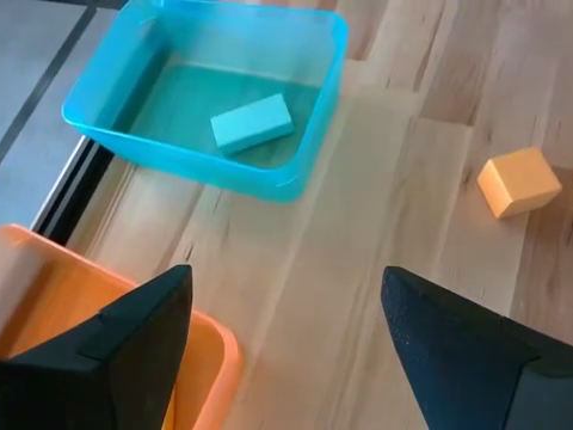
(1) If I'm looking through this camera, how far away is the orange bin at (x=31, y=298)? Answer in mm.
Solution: 287 millimetres
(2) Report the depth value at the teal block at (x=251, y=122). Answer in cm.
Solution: 30.1 centimetres
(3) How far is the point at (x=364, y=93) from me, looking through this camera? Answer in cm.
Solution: 31.6 centimetres
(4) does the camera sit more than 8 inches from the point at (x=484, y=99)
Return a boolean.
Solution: True
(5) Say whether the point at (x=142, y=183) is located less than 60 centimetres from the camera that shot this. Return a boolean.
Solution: True
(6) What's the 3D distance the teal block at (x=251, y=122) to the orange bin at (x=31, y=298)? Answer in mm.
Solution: 220 millimetres
